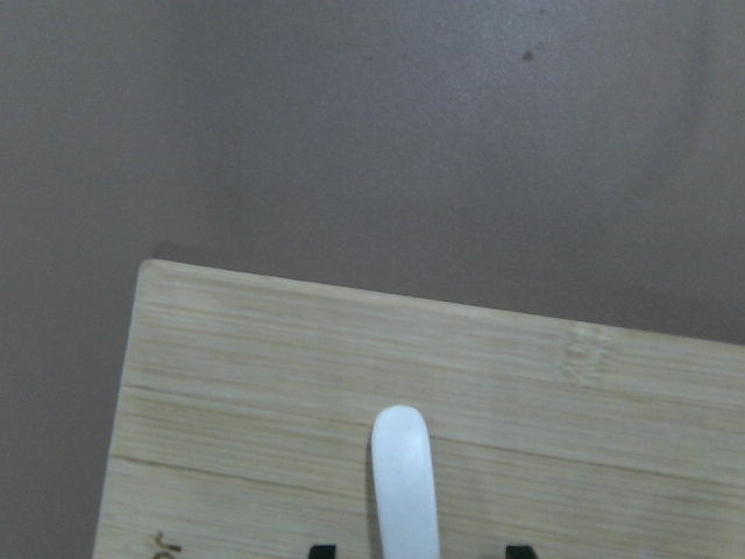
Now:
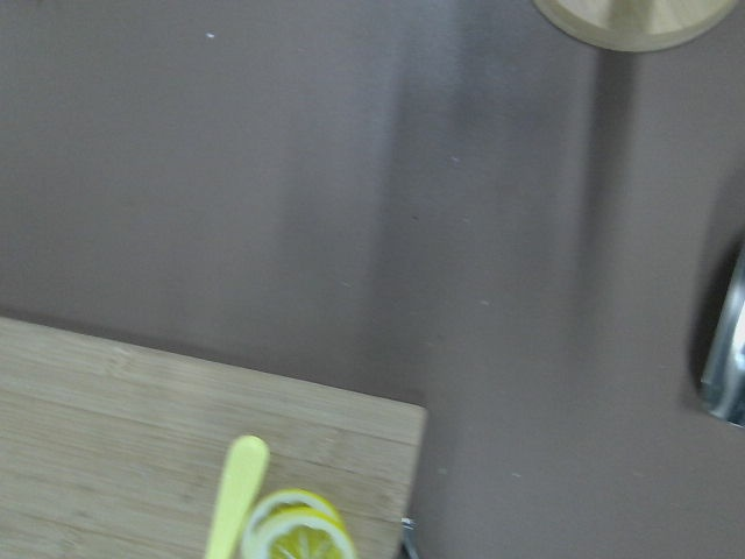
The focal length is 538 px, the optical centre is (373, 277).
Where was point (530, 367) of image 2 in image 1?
out of view
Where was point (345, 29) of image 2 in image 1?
out of view
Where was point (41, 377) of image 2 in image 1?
[430, 393]
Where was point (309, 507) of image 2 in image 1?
out of view
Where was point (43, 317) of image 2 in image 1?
[384, 277]
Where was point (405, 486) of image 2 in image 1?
out of view
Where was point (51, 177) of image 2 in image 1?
[371, 15]
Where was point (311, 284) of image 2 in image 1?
out of view
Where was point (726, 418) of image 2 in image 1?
out of view
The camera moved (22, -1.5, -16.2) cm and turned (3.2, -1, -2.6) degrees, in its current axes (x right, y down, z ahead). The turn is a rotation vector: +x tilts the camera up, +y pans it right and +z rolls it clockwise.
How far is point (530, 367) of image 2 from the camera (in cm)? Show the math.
Same point in image 1: out of view, so can't triangulate
Depth by eye ≈ 32.4 cm
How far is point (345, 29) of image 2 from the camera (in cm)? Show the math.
Same point in image 1: out of view, so can't triangulate
Depth by eye ≈ 35.1 cm
